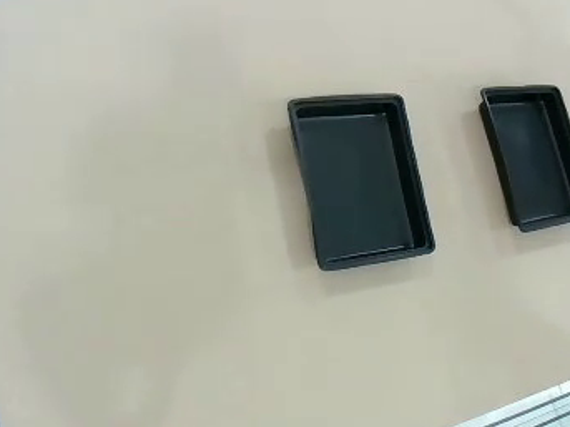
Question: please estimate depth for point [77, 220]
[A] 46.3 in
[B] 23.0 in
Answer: [B]

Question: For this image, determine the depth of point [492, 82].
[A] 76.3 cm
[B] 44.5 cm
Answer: [A]

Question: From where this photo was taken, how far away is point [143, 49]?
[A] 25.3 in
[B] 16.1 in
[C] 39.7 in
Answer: [A]

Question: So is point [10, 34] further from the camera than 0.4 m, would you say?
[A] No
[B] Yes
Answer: [B]

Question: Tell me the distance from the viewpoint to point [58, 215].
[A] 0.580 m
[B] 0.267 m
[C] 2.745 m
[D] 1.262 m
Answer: [A]

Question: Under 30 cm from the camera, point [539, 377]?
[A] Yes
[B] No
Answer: [B]

